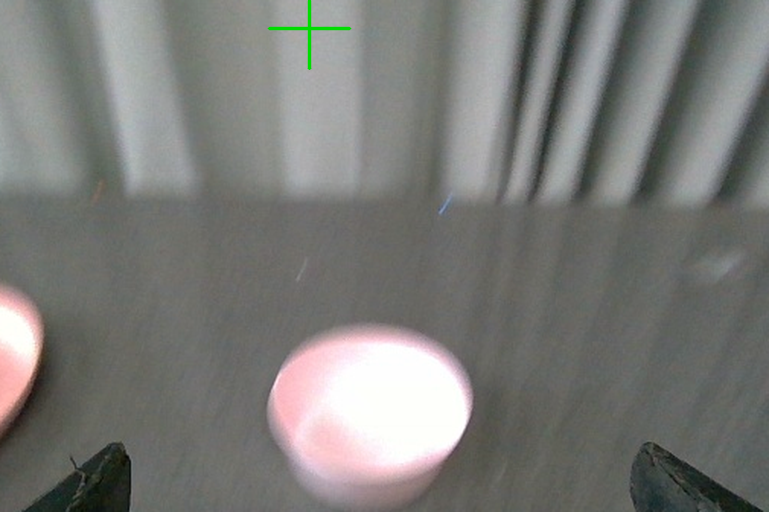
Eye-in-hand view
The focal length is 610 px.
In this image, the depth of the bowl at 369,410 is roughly 0.421 m.
